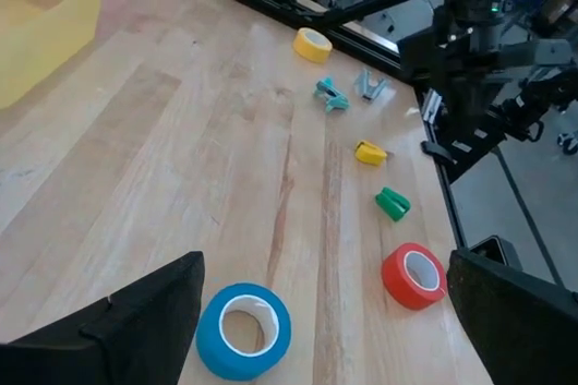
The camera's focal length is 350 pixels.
Sweeping right in the camera image, does the gripper travel away from or toward the blue tape roll at (235, 365)?
away from

Hauling the blue tape roll at (235, 365) over to the blue clip at (336, 99), which side of the blue tape roll at (235, 365) is the leading side, left or right?
right

Would the blue tape roll at (235, 365) need a longer hook than the blue clip at (336, 99) to pull it in to the camera?
no

Were the blue clip at (336, 99) moved across to the gripper's other side, would it appear left of the gripper in the image?
yes

